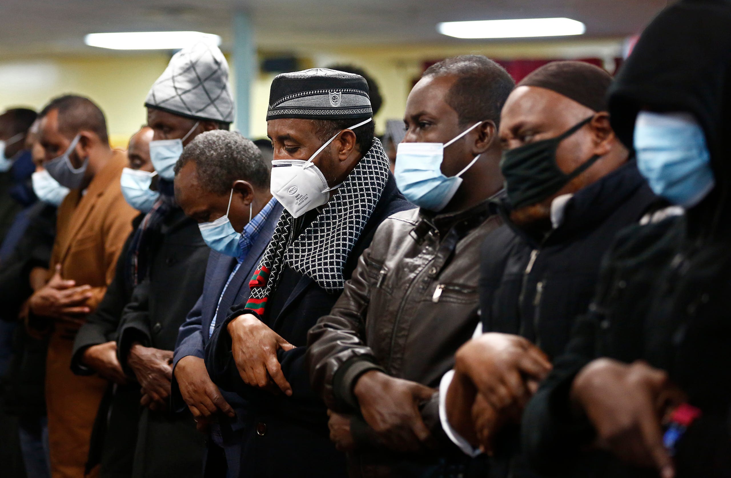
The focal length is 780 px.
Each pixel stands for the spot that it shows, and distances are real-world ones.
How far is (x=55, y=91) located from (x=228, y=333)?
36.3 feet

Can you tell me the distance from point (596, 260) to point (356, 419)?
2.66 feet

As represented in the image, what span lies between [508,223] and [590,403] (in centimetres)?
58

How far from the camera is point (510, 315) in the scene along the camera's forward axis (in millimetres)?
1762

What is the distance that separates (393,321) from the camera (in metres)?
2.14

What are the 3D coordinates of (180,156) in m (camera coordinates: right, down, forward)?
(-0.76, -0.34, 3.18)

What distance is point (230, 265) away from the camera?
3158 mm

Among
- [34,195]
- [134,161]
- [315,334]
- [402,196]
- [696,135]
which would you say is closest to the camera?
[696,135]

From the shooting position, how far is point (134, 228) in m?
3.92

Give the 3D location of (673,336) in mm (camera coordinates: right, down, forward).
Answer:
(536, 170, 1354)

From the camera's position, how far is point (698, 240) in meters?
1.41

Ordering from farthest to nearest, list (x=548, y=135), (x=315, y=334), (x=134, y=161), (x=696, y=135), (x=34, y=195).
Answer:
(x=34, y=195), (x=134, y=161), (x=315, y=334), (x=548, y=135), (x=696, y=135)

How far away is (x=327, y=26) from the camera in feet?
32.6

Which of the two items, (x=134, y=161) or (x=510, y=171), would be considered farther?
(x=134, y=161)

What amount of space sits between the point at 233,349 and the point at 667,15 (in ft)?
5.55

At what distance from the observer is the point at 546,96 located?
1.83m

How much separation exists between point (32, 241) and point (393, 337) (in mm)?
3546

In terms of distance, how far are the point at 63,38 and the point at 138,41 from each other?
1.00m

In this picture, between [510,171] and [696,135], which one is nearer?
[696,135]

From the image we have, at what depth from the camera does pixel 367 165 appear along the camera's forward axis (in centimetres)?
274

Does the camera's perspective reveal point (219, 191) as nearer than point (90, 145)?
Yes

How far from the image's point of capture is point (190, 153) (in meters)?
3.15

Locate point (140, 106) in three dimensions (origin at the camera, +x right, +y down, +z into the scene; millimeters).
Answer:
(-3501, -2067, 12094)
